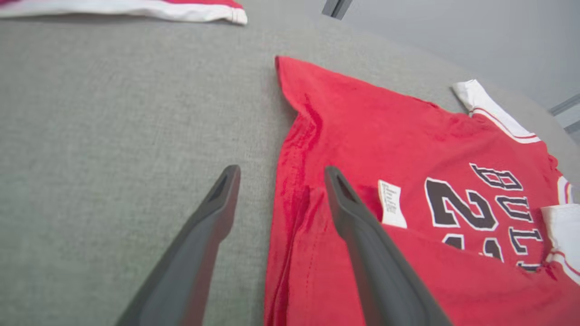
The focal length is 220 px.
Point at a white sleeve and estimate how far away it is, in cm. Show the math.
Pixel: (480, 104)
Edges: (457, 83), (522, 143)
Apparent size = sqrt((522 - 457)^2 + (143 - 83)^2) = 88 px
True size: about 11.8 cm
Depth = focal length * true size / apparent size = 220 * 11.8 / 88 = 29.5 cm
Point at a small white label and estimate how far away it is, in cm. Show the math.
Pixel: (389, 191)
Edges: (390, 183), (394, 225)
Apparent size = sqrt((394 - 390)^2 + (225 - 183)^2) = 42 px
True size: about 3.2 cm
Depth = focal length * true size / apparent size = 220 * 3.2 / 42 = 16.8 cm
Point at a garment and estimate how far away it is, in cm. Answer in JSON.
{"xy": [470, 165], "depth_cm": 23.3}
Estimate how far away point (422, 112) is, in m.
0.243
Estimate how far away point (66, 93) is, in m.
0.146
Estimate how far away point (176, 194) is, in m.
0.136
